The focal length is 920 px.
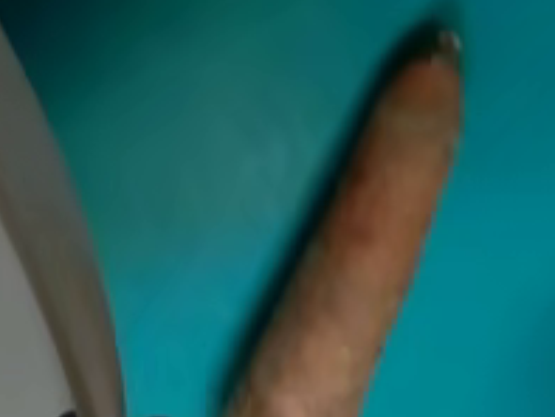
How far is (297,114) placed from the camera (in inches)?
6.70

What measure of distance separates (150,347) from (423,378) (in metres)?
0.060

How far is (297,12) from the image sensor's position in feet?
0.520

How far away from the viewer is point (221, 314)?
0.201 m

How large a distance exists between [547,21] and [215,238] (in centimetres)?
7.5

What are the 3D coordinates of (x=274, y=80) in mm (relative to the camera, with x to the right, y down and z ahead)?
(-1, -23, 166)

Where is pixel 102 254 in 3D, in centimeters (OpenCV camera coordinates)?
(-3.8, 1.0, 19.3)

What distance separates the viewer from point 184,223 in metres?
0.187

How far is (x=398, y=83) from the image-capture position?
0.537 ft

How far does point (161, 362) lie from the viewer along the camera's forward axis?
21.2cm

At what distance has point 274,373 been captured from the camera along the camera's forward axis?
7.83 inches

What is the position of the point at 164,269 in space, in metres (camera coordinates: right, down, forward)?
(-0.024, 0.013, 0.194)

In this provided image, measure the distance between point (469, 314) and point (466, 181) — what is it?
0.032m

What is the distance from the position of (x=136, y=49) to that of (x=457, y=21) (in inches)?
2.19

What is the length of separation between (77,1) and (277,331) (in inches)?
3.18

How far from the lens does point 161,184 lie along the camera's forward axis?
0.596 feet

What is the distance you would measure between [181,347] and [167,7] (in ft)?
0.274

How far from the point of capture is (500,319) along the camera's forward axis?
19.6 centimetres
